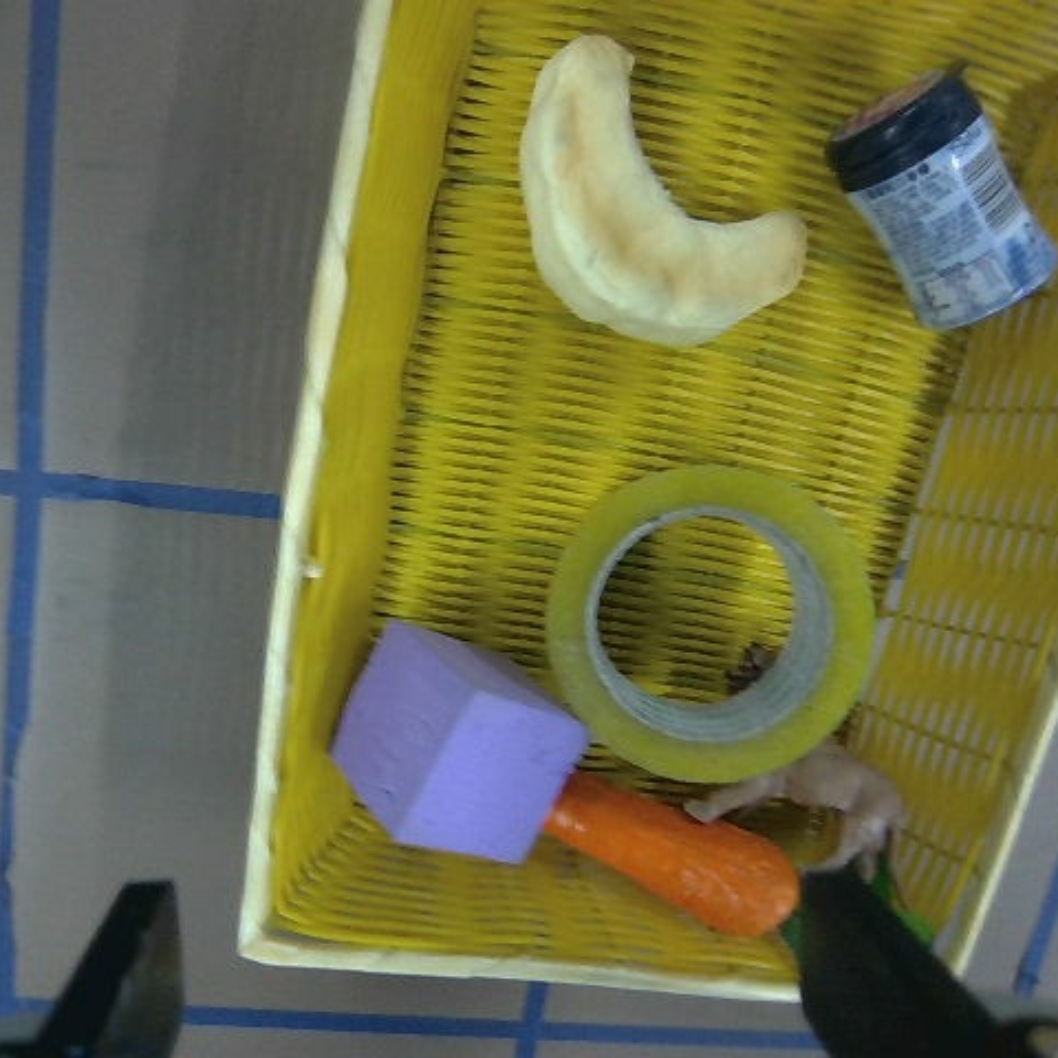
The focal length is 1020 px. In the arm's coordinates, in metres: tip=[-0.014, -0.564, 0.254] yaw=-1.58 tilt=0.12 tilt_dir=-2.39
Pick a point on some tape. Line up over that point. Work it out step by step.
Tape: pixel (743, 737)
Where the gripper would land: (390, 561)
Offset right in the image ≈ 0.119 m
Offset up in the image ≈ -0.054 m
Image right, in the arm's axes = (cos(yaw), sin(yaw)) = (cos(-1.58), sin(-1.58)) = (-0.009, -1.000)
Image up, in the arm's axes = (-sin(yaw), cos(yaw)) = (1.000, -0.009)
Move = offset right × image right + offset up × image up = 0.119 × (-0.009, -1.000) + (-0.054) × (1.000, -0.009) = (-0.055, -0.119) m
Goal = tip + move = (-0.014, -0.564) + (-0.055, -0.119) = (-0.069, -0.683) m
Length of the move = √((-0.055)² + (-0.119)²) = 0.131 m
Lined up already (within 0.02 m)? 0.131 ≥ 0.02, so no
